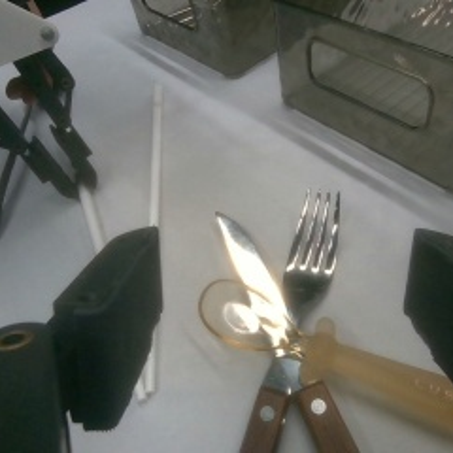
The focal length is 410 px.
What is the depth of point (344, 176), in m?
0.25
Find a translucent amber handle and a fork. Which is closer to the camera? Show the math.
Translucent amber handle: pixel (416, 391), depth ≈ 15.3 cm
Fork: pixel (312, 253), depth ≈ 21.6 cm
Depths: 15.3 < 21.6
Answer: translucent amber handle
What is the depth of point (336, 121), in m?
0.27
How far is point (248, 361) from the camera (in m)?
0.19
